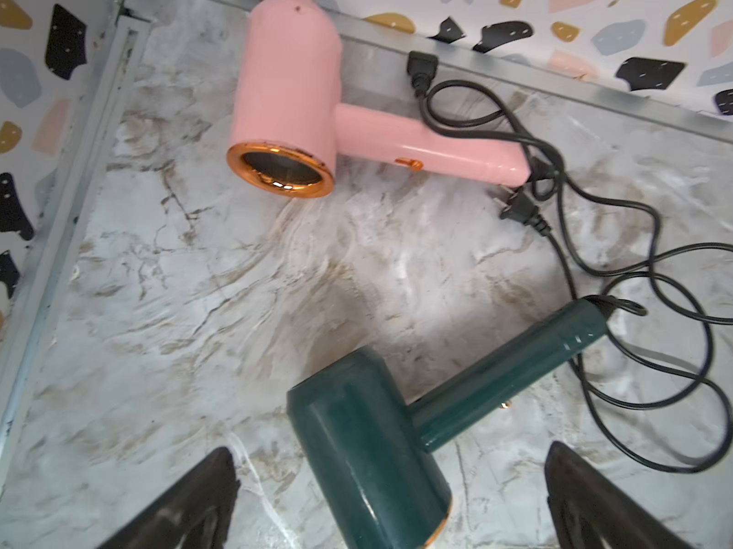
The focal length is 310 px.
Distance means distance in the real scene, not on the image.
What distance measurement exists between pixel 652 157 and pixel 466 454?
316 millimetres

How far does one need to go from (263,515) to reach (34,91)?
395 mm

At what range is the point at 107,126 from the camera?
288mm

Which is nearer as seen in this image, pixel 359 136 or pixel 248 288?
pixel 359 136

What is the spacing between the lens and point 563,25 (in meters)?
0.276

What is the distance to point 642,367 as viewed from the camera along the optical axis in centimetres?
25.2

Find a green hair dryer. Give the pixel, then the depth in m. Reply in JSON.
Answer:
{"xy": [364, 451], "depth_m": 0.180}

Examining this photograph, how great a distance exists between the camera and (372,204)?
273mm

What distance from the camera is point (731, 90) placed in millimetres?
284

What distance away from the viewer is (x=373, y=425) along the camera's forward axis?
185 millimetres

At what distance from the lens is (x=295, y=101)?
0.697 feet

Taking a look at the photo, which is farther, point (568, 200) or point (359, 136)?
point (568, 200)

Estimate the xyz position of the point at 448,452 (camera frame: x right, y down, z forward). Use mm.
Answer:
(68, 137, 243)

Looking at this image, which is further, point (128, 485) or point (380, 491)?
point (128, 485)

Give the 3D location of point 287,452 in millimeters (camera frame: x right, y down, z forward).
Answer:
(-61, 131, 244)

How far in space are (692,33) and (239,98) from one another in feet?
1.235

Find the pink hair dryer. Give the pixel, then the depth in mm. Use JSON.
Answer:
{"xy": [289, 95], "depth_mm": 211}

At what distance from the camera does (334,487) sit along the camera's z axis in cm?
18.0

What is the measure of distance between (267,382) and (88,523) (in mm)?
157
